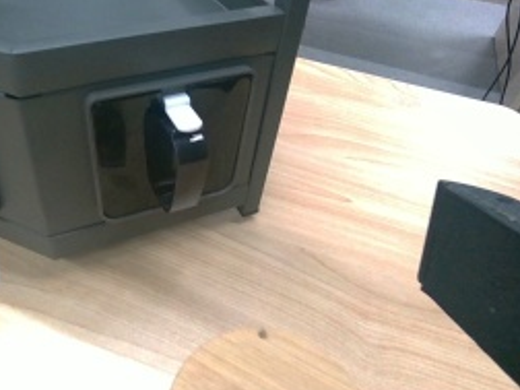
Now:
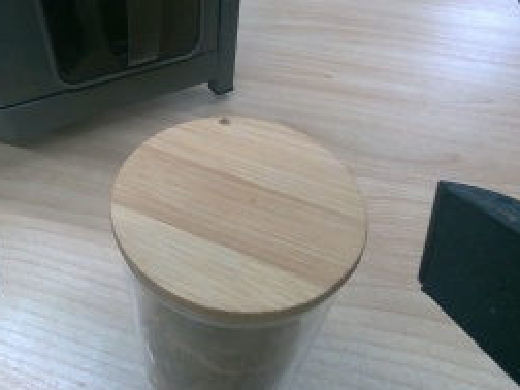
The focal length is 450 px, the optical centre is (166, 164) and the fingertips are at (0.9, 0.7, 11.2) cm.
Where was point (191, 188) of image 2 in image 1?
out of view
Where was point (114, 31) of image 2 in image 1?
[159, 177]
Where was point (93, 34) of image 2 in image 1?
[138, 174]
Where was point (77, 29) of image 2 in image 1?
[123, 172]
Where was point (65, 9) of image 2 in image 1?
[117, 161]
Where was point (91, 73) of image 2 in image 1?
[133, 207]
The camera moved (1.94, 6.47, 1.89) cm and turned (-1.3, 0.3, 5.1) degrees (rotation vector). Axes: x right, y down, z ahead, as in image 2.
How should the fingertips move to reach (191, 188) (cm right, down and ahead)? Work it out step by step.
Match in image 1: out of view, so can't triangulate
Depth ≈ 11.9 cm
Right of the camera = (x − centre x) × depth / focal length = (191 − 166) × 11.9 / 450 = 0.7 cm
Down from the camera = (y − centre y) × depth / focal length = (188 − 164) × 11.9 / 450 = 0.6 cm
From the fingertips = (right, down, depth) − fingertips = (0.7, 0.6, 11.9) − (0.9, 0.7, 11.2) = (-0.2, -0.1, 0.7) cm
Would the fingertips close on that exact spot? maybe
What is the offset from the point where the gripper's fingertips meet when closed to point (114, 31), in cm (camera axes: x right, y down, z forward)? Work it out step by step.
Match in image 1: (159, 177)
Lens distortion: small
Without the rotation = (159, 177) rotated by (1.3, -0.3, -5.1) degrees = (157, 167)
Shift in y = 167 − 31 = 136 px
Pixels from centre = 167 − 164 = 3 px
Depth = (focal length × move down − pixels from centre × move ahead) / shift = (450 × 6.47 − 3 × 1.89) / 136 = (2911.5 − 5.67) / 136 = 2905.83 / 136 = 21.4 cm
Right of the camera = (x − centre x) × depth / focal length = (114 − 166) × 21.4 / 450 = -2.5 cm
Down from the camera = (y − centre y) × depth / focal length = (31 − 164) × 21.4 / 450 = -6.3 cm
From the fingertips = (right, down, depth) − fingertips = (-2.5, -6.3, 21.4) − (0.9, 0.7, 11.2) = (-3.4, -7.0, 10.2) cm
Would the fingertips close on that exact spot? no
